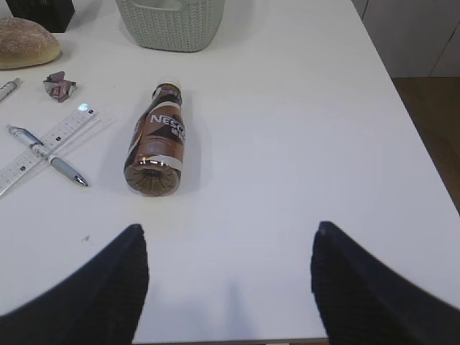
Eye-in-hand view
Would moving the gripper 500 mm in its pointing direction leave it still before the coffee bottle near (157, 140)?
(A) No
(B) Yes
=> (A) No
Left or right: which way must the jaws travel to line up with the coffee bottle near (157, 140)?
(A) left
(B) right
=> (A) left
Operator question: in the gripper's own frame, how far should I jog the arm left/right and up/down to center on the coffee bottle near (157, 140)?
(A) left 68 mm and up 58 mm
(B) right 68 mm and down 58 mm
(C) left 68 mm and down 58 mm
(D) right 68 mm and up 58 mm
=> (C) left 68 mm and down 58 mm
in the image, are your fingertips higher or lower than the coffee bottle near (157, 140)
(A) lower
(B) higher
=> (A) lower
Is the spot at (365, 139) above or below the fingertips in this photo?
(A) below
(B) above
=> (B) above
